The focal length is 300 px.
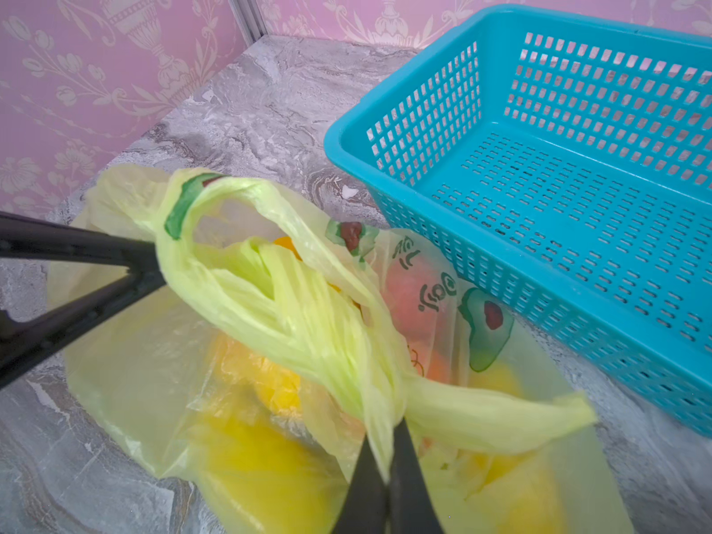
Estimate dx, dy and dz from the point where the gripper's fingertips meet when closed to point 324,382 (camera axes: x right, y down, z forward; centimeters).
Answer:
(-1.8, -1.2, 0.7)

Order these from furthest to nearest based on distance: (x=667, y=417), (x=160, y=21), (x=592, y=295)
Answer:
(x=160, y=21) > (x=667, y=417) > (x=592, y=295)

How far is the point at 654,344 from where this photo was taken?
0.381ft

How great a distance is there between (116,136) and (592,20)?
0.677 m

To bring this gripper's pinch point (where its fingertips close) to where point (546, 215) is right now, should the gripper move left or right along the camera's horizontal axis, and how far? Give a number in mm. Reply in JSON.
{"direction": "right", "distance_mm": 177}

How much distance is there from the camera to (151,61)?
0.545m

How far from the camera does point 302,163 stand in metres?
0.391

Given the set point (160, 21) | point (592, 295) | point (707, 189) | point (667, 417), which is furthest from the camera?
point (160, 21)

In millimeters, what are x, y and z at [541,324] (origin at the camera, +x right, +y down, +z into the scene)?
(139, 40, 212)

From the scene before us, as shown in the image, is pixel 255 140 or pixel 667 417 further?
pixel 255 140

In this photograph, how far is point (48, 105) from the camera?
1.523 ft

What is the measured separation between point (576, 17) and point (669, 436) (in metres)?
0.327

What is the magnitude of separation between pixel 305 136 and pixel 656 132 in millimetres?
389

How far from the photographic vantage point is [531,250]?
262 mm

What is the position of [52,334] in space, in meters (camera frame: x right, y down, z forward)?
(-0.112, 0.023, 0.123)

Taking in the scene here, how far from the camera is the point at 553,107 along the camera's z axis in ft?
0.976

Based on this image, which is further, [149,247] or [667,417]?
[667,417]

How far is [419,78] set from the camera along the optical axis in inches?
10.42

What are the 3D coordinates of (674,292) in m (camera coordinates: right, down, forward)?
(0.253, 0.019, 0.215)

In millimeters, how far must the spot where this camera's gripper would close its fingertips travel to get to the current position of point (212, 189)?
103

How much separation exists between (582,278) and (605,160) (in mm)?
138

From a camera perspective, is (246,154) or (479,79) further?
(246,154)

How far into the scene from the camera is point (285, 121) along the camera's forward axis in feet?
1.470

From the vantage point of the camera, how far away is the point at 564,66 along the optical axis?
0.273m

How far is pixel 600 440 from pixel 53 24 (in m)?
0.751

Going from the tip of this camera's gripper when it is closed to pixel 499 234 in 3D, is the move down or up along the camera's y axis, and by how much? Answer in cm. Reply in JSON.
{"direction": "up", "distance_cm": 7.8}

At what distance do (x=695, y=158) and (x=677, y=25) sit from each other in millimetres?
239
